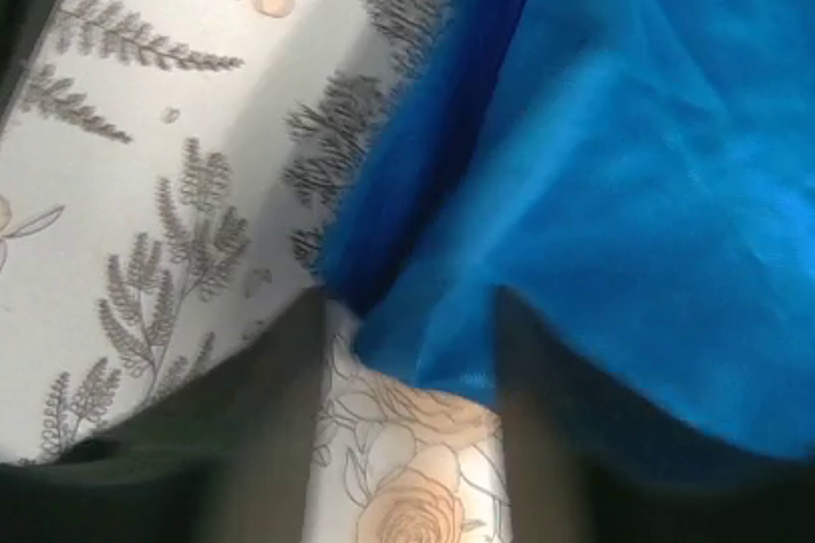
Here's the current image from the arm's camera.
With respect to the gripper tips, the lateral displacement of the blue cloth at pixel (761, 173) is 91 millimetres right.
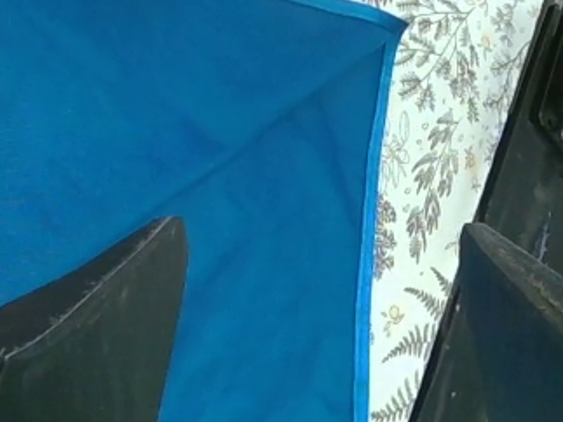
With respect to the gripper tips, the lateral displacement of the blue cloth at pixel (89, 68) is 95 millimetres left.
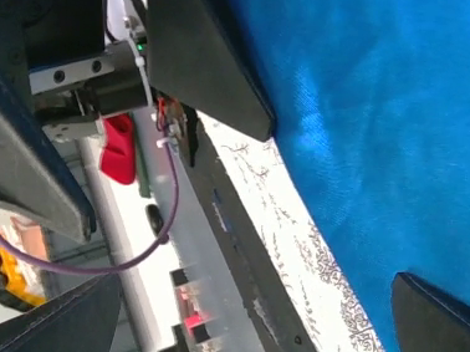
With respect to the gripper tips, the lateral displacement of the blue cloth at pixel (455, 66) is 42 millimetres right.
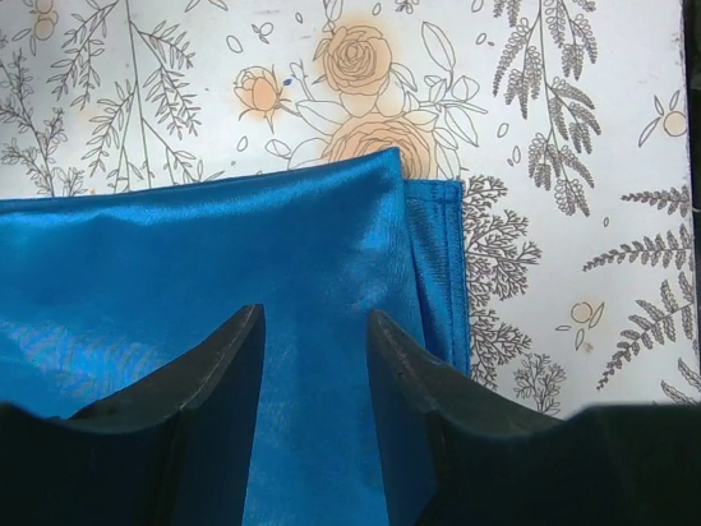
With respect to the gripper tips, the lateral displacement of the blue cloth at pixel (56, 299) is 104 millimetres left.
